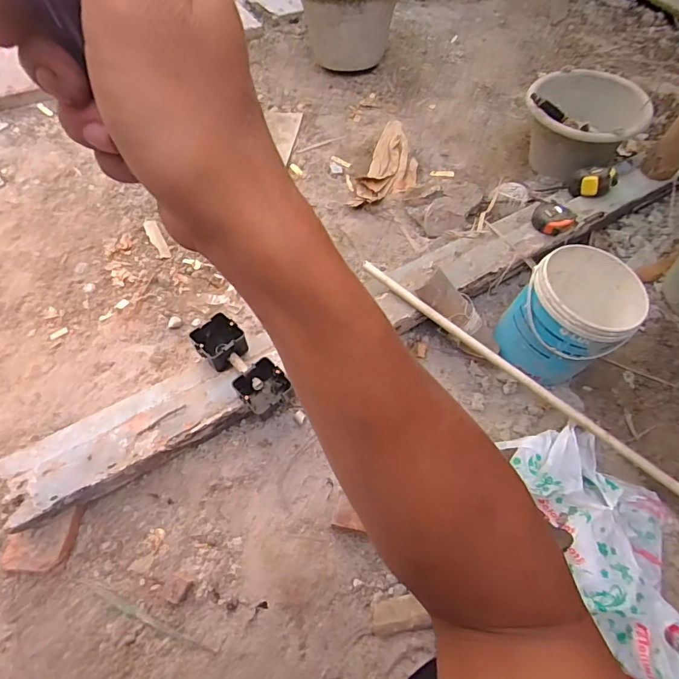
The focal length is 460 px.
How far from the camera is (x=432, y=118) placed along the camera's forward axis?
1.21 meters

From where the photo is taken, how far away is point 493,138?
46.43 inches

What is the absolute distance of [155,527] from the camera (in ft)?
2.21

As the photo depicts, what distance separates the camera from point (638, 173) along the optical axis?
40.95 inches

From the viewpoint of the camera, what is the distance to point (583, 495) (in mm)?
638

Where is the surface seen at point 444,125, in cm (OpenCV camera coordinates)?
(27.2, -55.5, 119.3)

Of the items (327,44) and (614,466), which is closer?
(614,466)

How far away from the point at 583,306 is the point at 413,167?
520 millimetres

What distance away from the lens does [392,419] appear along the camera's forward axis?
19.7cm

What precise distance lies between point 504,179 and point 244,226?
3.579ft

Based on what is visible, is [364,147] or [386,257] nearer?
[386,257]

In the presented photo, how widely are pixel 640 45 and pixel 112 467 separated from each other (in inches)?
77.45

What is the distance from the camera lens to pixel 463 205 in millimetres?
1021

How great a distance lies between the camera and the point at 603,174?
3.097 ft

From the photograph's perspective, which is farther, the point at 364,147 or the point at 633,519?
the point at 364,147

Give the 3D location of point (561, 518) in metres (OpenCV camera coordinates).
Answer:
(0.309, 0.249, 0.640)

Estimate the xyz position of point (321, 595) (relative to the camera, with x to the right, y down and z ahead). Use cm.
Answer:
(-2.4, 34.4, 61.8)

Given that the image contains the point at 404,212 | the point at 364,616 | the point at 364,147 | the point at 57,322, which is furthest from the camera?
the point at 364,147

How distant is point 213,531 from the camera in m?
0.67

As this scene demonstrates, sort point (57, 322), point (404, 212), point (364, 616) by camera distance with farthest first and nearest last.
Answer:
point (404, 212) → point (57, 322) → point (364, 616)

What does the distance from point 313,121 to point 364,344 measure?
118.7 cm

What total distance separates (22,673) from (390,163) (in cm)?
113.1

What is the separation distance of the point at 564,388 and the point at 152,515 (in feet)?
2.32
